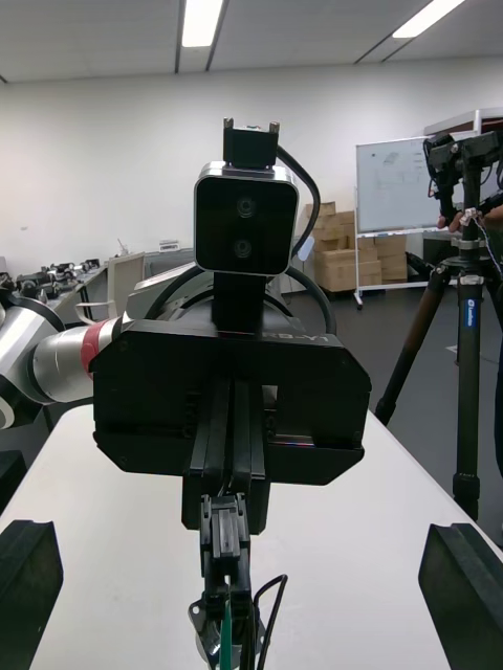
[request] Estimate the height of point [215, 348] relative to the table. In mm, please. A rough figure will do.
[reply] It's 397mm up.
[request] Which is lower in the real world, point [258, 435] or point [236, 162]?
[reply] Point [258, 435] is lower.
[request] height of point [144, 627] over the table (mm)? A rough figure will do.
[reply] It's 0mm up.
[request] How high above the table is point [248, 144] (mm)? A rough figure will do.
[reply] It's 475mm up.
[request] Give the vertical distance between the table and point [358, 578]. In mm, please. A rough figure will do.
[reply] Its height is 0mm.
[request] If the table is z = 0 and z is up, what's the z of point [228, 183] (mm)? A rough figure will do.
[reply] Its height is 459mm.
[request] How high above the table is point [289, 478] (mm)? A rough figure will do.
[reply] It's 338mm up.
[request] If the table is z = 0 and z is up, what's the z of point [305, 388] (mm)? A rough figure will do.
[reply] Its height is 377mm.
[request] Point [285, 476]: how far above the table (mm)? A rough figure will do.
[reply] It's 339mm up.
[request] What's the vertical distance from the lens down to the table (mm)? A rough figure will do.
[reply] The camera is at 448mm.
